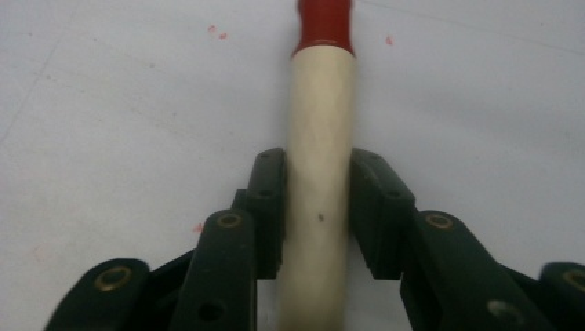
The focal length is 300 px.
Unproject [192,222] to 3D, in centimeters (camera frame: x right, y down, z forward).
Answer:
(-3.6, 2.1, 11.0)

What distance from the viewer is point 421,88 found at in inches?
4.88

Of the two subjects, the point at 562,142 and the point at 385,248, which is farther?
the point at 562,142

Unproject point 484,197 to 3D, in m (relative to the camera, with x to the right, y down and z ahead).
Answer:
(0.073, 0.012, 0.113)

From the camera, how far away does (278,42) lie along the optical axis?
0.129m

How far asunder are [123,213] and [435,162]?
0.120 m

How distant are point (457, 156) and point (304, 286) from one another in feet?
0.263

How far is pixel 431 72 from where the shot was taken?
4.96 inches

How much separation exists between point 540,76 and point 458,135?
0.155 ft

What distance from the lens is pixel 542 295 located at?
0.197ft

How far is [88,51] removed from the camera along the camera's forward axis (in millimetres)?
126

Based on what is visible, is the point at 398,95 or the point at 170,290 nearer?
the point at 170,290

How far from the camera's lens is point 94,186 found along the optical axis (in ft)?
0.369

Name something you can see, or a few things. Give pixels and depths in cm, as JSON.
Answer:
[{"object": "small hand brush", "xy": [318, 159], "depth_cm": 8.7}]

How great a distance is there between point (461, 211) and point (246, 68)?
0.334 feet

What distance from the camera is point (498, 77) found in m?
0.126

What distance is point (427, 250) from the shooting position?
0.062m

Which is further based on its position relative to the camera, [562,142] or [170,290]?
[562,142]
